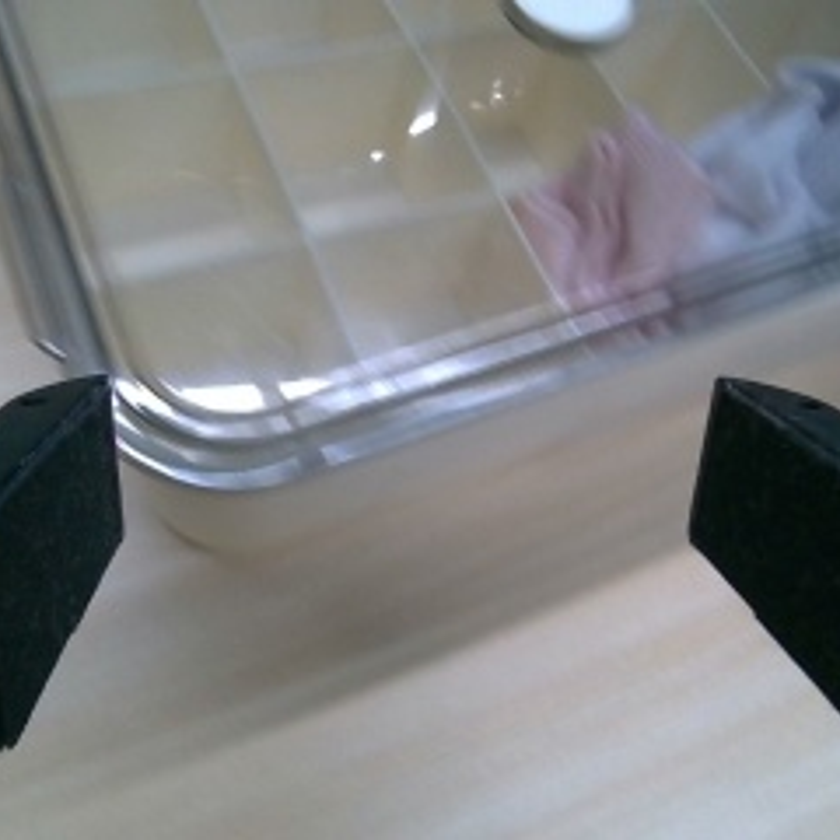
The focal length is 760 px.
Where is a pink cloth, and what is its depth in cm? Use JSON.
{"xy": [610, 218], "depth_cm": 20.9}
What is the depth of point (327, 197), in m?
0.263
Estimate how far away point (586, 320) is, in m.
0.173
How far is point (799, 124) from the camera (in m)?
0.209
